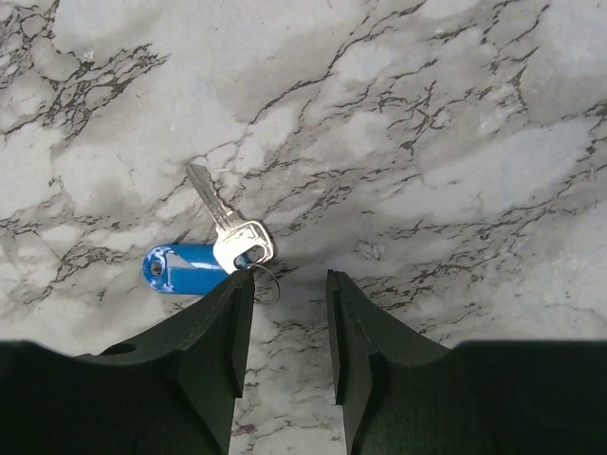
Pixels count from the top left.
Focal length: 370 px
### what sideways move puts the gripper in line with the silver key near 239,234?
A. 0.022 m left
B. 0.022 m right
A. 0.022 m left

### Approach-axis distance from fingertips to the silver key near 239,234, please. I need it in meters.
0.019 m.

